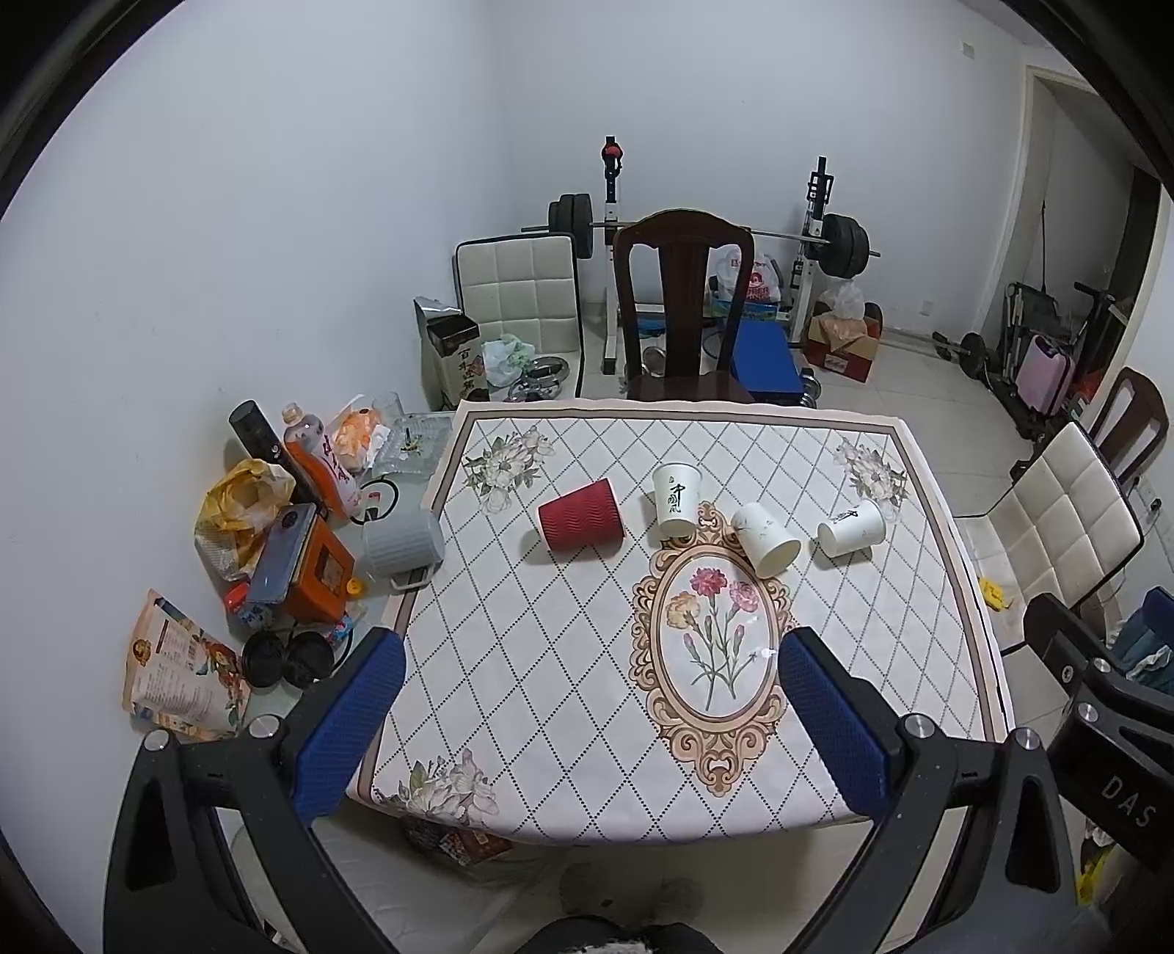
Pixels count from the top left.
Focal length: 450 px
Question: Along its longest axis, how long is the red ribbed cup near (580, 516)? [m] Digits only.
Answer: 0.103

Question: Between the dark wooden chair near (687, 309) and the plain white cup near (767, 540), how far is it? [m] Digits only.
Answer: 0.943

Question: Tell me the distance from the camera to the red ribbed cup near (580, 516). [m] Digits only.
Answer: 0.583

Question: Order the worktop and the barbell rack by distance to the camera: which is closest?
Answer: worktop

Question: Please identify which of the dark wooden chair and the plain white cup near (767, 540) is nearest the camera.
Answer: plain white cup

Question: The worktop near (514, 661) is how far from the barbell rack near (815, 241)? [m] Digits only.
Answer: 2.172

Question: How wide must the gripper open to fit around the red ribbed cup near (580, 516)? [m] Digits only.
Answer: 0.073

